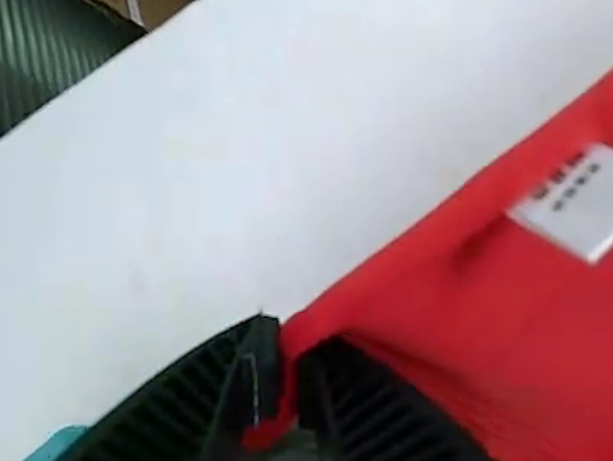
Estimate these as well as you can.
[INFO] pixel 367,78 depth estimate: 35.3 centimeters.
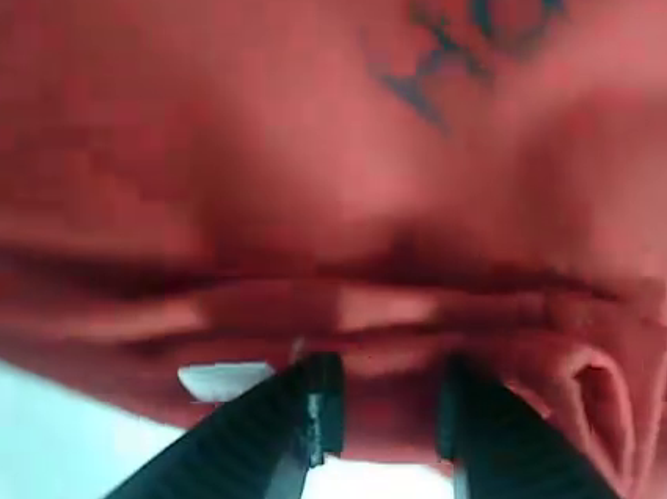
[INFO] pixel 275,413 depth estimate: 11.5 centimeters.
